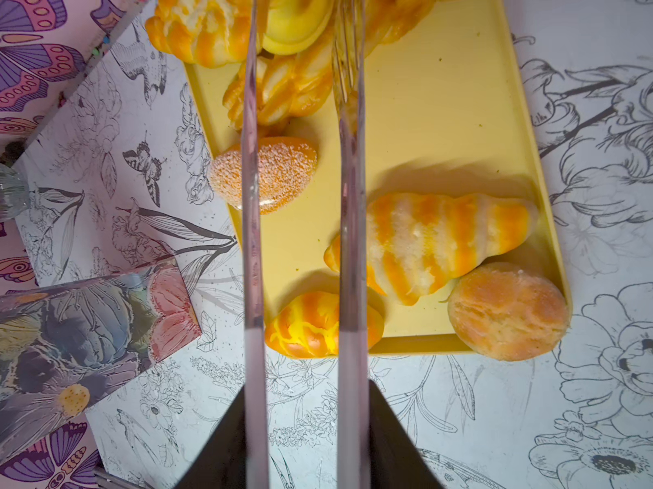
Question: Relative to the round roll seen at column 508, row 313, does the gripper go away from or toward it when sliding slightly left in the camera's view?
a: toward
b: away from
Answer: b

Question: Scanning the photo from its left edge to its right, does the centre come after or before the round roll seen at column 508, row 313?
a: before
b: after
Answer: a

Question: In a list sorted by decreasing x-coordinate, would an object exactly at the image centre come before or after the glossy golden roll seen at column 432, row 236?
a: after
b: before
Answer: a

